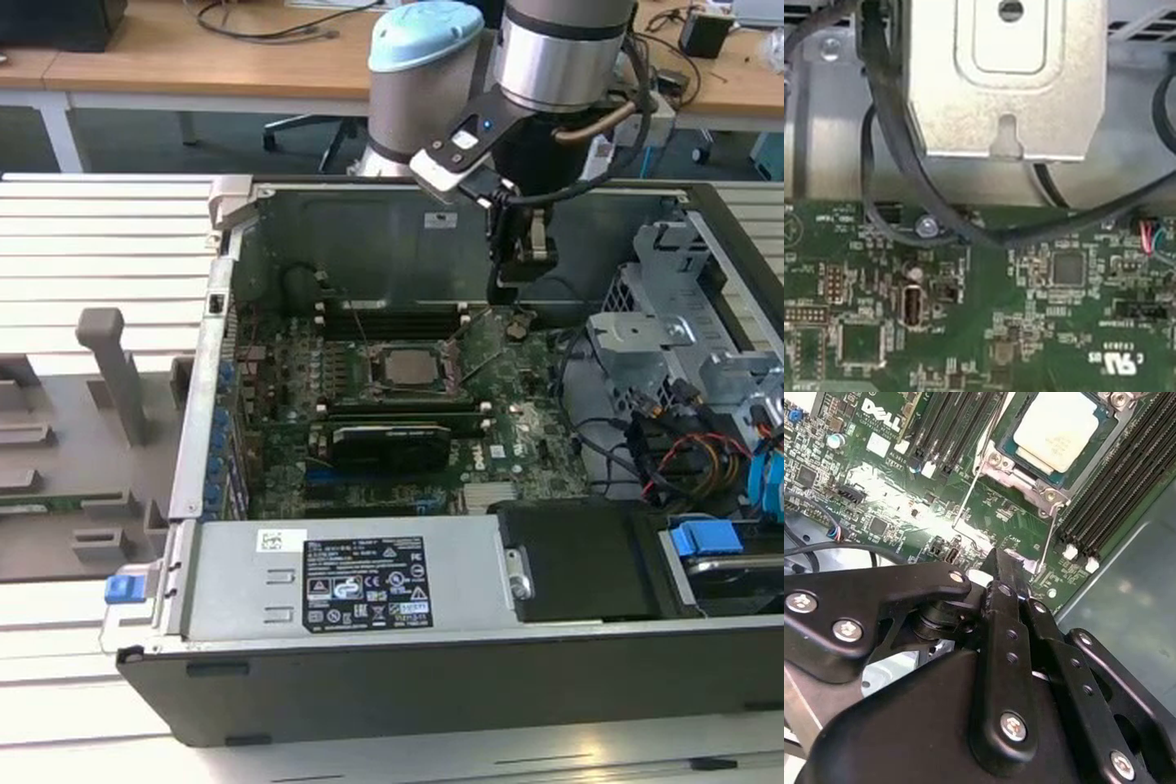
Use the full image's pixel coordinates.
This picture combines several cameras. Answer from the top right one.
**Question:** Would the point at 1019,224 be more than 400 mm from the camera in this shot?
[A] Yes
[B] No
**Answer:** [B] No

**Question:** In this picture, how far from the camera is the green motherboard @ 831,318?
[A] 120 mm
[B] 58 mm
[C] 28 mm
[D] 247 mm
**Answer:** [D] 247 mm

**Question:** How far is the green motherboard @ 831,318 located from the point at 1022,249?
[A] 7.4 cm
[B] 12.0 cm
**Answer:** [A] 7.4 cm

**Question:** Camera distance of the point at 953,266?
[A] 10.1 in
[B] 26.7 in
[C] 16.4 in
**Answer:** [A] 10.1 in

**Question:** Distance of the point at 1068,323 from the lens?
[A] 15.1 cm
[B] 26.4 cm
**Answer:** [B] 26.4 cm

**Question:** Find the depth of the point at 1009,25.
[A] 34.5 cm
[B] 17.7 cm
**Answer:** [B] 17.7 cm

